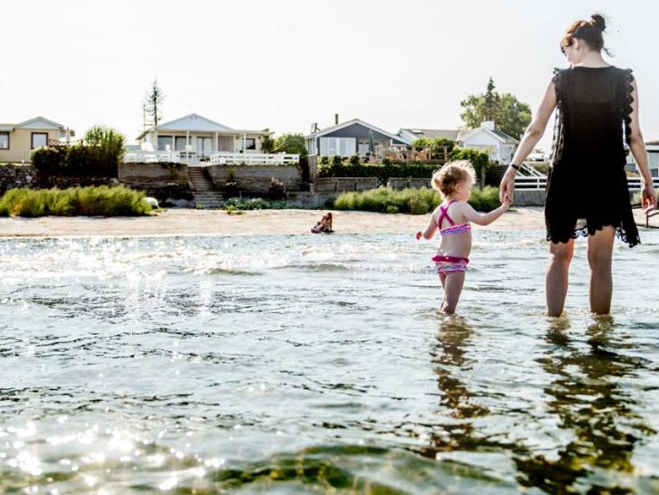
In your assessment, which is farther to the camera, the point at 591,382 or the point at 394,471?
the point at 591,382

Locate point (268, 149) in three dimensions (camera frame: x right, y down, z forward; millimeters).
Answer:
(-4616, -7308, 61557)

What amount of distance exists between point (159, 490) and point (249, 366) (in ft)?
6.80

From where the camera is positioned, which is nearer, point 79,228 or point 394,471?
point 394,471

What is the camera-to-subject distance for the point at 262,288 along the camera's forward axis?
9835 millimetres

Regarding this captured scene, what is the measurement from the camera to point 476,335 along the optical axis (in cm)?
586

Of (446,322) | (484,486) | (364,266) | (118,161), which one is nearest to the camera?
(484,486)

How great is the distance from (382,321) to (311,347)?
1279mm

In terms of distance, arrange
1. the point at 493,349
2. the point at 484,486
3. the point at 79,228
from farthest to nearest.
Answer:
the point at 79,228 → the point at 493,349 → the point at 484,486

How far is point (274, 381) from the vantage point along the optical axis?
4.40m

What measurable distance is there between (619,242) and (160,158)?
31493mm

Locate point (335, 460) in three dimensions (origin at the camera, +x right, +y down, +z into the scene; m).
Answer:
(0.02, 0.79, 3.07)

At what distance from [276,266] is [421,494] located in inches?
422

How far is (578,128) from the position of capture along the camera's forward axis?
6296 millimetres

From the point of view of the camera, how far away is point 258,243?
21.4 metres

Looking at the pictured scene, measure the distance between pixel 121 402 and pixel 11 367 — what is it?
1.23 metres

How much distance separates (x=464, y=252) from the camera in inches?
279

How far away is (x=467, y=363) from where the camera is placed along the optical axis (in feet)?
15.8

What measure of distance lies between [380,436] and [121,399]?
1365 millimetres

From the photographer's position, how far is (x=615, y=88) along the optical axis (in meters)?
6.28

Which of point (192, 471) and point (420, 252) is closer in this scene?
point (192, 471)

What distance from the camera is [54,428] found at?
11.2 feet

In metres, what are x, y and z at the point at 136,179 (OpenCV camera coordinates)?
(-10.23, -3.59, 42.91)
